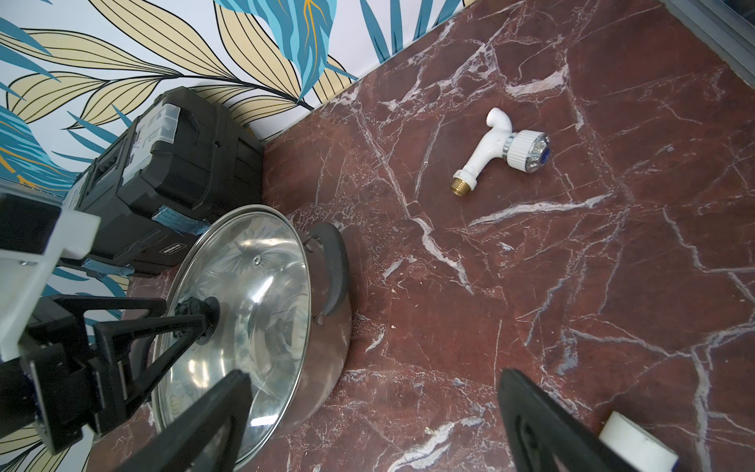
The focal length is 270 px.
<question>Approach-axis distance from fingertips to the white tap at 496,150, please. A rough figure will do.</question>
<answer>Something like 24 cm.</answer>
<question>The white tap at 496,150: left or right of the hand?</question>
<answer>My answer: right.</answer>
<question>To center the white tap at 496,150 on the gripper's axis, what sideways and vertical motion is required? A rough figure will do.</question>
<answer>The gripper should go 14 cm to the right and 3 cm up.</answer>
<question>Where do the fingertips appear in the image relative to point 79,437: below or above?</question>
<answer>In the image, the fingertips are above point 79,437.</answer>
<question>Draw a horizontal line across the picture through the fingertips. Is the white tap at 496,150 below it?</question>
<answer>No.</answer>
